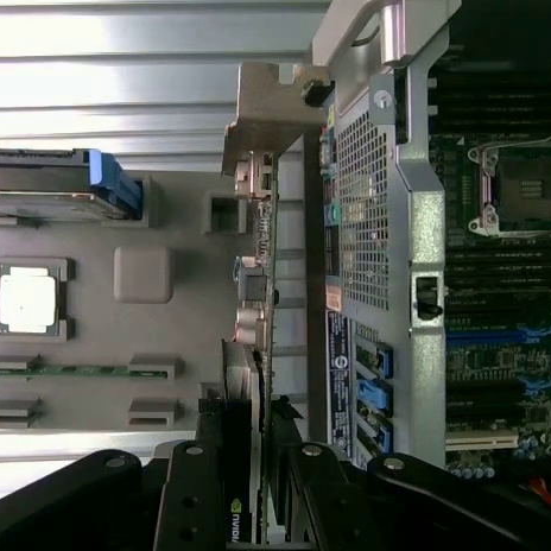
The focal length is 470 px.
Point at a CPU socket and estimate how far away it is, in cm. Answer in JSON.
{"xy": [531, 179], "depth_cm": 36.4}
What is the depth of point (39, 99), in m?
0.37
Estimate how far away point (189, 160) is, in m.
0.38
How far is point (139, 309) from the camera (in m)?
0.37
